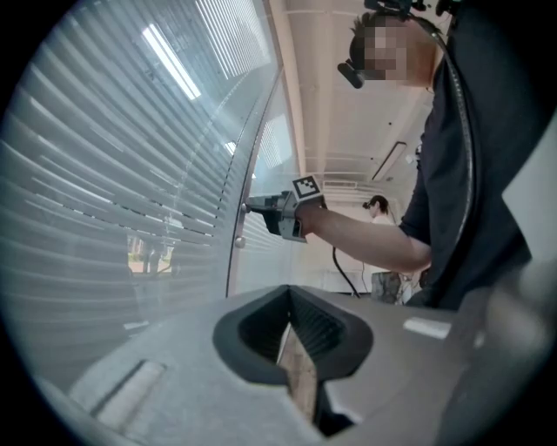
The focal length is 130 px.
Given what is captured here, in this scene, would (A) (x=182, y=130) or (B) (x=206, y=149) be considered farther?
(B) (x=206, y=149)

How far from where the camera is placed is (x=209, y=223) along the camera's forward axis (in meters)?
0.24

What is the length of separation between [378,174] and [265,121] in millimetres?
2791

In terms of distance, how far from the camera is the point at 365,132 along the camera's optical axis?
2.04 m

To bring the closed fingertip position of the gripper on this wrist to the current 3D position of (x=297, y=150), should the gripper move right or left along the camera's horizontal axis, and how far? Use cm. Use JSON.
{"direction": "right", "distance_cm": 20.6}

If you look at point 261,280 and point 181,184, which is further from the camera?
point 261,280

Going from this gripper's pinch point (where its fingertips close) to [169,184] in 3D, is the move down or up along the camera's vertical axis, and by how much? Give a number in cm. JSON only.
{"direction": "up", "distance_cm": 10.6}

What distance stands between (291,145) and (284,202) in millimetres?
1221

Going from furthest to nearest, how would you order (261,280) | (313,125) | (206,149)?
(313,125) > (261,280) > (206,149)

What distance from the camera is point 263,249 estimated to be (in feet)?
1.84

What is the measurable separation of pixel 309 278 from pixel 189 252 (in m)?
3.12

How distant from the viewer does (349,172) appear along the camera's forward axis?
10.632ft

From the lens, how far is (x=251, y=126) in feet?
1.22

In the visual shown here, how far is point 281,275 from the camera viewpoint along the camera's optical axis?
3.005ft

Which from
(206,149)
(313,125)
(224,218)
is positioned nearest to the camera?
(206,149)

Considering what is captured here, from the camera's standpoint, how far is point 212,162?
23.8 centimetres

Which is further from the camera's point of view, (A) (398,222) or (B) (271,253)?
(A) (398,222)

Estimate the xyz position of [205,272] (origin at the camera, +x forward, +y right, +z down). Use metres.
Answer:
(0.230, -0.149, 0.102)

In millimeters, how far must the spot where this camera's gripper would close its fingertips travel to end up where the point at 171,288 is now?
186

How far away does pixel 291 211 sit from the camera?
29.5 cm

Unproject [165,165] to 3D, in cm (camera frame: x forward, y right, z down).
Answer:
(14.1, -16.1, -7.7)

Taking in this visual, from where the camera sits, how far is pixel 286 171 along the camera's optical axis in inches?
40.60

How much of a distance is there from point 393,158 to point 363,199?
157.3cm

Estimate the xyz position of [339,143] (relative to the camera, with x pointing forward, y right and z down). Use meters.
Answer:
(2.452, 1.261, -1.669)

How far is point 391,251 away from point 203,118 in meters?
0.47

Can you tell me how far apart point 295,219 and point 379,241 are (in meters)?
0.19

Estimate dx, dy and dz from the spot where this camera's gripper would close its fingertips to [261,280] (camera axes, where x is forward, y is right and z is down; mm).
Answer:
(431, -93, 209)
